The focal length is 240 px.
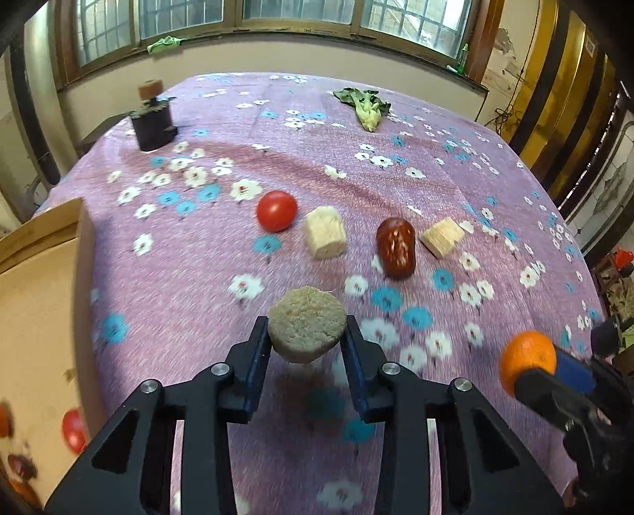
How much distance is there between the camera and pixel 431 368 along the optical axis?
0.134m

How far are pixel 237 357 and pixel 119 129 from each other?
41.8cm

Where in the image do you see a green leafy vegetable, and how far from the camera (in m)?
[367, 107], 0.324 m

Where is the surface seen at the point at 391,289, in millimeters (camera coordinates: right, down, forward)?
(62, 21, 166)

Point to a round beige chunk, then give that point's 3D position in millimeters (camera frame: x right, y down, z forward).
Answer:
(305, 324), at (0, 27, 100)

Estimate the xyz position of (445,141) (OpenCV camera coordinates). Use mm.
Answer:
(251, -213, 349)

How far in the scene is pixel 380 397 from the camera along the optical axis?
68 mm

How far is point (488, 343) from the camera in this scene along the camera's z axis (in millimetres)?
145

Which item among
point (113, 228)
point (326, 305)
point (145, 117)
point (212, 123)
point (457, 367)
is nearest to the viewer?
point (326, 305)

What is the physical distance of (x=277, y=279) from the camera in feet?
0.535

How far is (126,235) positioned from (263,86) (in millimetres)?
419

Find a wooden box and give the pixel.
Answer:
(36, 317)

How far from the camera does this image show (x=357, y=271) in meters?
0.172

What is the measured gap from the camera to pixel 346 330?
10.4 cm

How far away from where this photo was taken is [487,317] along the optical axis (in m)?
0.157

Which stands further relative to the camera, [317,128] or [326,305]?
[317,128]

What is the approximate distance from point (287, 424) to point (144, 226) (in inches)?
7.39

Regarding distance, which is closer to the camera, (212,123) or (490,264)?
(490,264)

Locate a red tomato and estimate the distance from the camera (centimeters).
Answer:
[276,211], 17.2 centimeters

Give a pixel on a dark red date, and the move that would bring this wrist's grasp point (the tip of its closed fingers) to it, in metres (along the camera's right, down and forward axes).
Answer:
(395, 247), offset (0.063, -0.044, 0.031)

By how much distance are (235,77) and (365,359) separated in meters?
0.634

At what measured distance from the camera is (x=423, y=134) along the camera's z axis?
34.7cm
